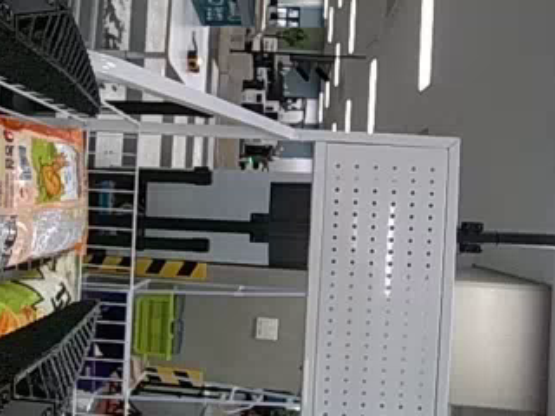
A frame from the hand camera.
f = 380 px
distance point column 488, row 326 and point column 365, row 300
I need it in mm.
2030 mm
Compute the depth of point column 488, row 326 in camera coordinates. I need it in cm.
216.5 cm
